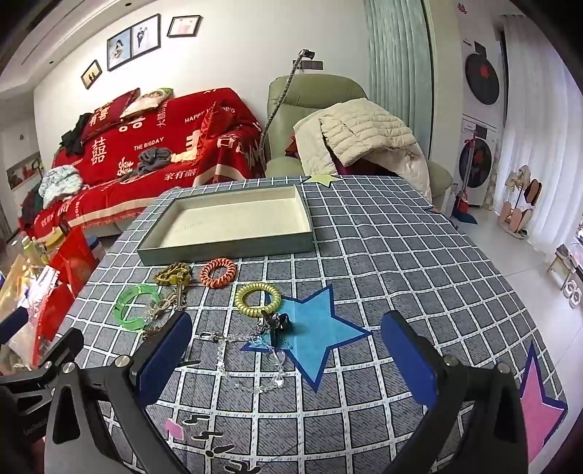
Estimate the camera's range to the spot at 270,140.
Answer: ~125.5 cm
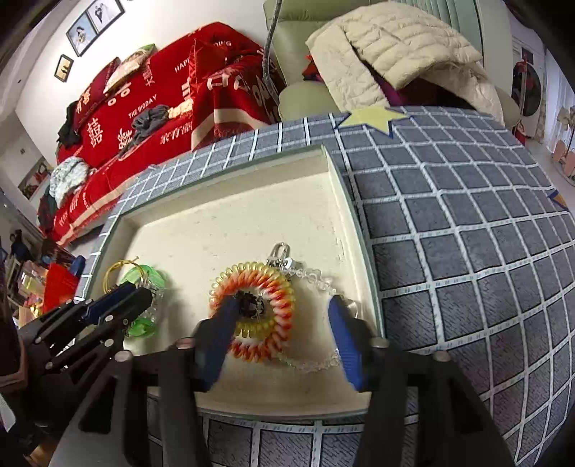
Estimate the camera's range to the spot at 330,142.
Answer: ~24.9 cm
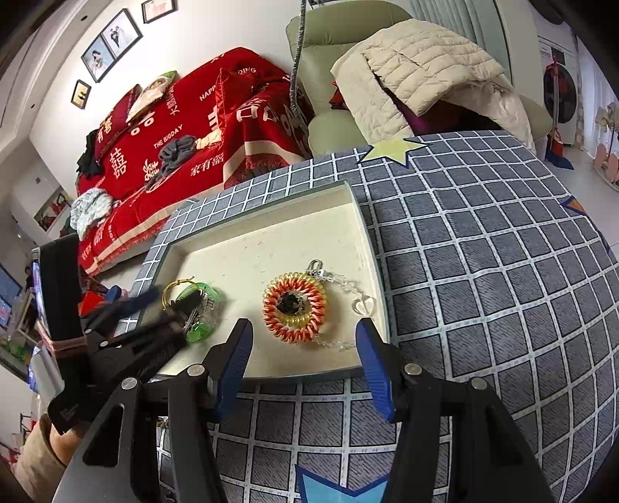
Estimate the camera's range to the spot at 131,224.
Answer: ~119.1 cm
